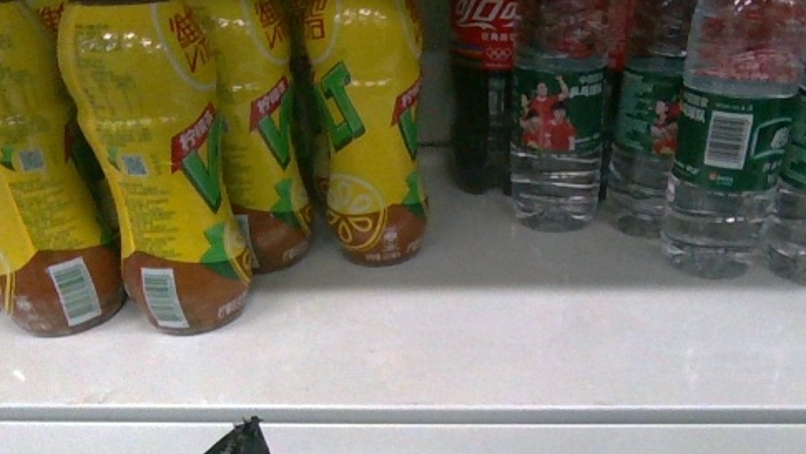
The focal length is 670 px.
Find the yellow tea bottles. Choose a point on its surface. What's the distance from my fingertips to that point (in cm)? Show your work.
Where the fingertips would meet: at (534, 452), depth ~ 10.0 cm
Yellow tea bottles: at (163, 118), depth ~ 30.8 cm
Ahead = object depth - fingertip depth = 30.8 - 10.0 = 20.8 cm
Right of the fingertips ~ -15.4 cm
Down from the fingertips ~ -10.8 cm
Total distance = sqrt(ahead**2 + right**2 + down**2) = sqrt(20.8**2 + (-15.4)**2 + (-10.8)**2) = 28.0 cm
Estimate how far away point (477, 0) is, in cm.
46.5
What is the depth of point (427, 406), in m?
0.323
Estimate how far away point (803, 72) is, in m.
0.370
